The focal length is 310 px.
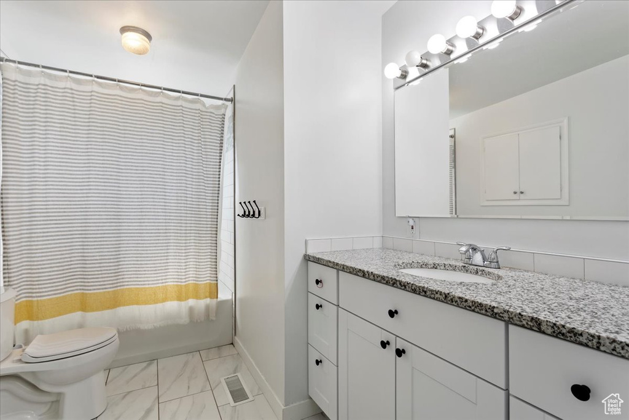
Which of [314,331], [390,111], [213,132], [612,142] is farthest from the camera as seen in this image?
[213,132]

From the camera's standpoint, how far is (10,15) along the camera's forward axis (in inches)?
73.1

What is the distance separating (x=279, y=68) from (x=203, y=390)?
201 cm

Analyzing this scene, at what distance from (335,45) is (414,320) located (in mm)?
1568

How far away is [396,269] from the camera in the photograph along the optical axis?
131cm

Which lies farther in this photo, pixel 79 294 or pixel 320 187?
pixel 79 294

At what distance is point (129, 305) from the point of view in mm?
2221

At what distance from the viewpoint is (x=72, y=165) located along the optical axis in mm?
2068

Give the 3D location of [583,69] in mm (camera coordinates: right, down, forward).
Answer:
(969, -505, 1101)

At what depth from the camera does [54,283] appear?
2010mm

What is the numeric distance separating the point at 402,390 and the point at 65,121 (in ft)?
8.33

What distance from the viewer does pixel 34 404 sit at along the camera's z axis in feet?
5.27

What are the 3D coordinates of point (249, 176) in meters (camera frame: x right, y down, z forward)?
(-0.48, -0.24, 2.24)

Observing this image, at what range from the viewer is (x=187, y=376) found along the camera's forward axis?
2104 mm

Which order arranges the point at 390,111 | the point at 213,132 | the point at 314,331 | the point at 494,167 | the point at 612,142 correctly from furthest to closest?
the point at 213,132 > the point at 390,111 > the point at 314,331 > the point at 494,167 > the point at 612,142

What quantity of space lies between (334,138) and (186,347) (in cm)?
201

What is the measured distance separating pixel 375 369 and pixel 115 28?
8.33 ft

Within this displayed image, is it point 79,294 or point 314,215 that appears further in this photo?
point 79,294

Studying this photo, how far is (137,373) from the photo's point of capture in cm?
214

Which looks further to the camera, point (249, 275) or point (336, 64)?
point (249, 275)

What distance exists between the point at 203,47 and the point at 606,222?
99.6 inches

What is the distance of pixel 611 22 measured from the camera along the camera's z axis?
3.42ft

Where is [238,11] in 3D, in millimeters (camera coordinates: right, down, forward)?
(-480, -1245, 1916)
